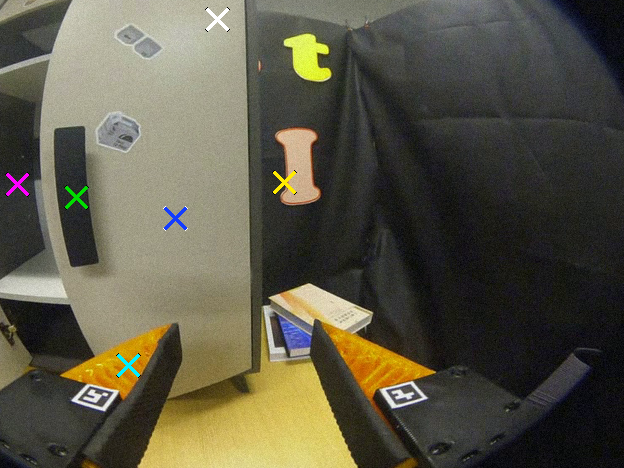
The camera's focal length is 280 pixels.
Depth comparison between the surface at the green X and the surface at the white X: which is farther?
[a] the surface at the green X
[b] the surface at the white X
b
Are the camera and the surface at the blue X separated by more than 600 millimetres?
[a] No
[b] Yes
a
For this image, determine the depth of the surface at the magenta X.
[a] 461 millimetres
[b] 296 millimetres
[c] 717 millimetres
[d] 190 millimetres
b
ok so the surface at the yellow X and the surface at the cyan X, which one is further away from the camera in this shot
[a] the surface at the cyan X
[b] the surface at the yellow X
b
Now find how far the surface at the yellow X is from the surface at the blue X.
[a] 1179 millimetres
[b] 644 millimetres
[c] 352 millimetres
b
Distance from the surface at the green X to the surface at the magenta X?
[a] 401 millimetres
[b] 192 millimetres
a
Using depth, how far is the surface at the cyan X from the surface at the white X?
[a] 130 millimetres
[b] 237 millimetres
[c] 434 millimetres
c
